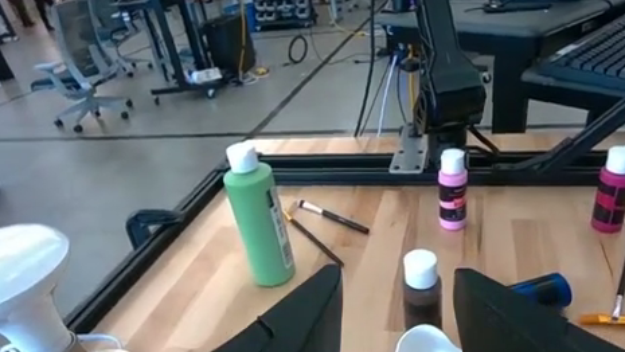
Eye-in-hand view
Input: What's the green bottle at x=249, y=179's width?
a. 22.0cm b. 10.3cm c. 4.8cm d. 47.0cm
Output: c.
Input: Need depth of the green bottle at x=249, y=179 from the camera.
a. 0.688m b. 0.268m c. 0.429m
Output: c.
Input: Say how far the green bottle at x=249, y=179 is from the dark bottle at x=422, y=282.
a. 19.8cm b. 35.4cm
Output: a.
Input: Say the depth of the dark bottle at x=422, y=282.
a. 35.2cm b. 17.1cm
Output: a.
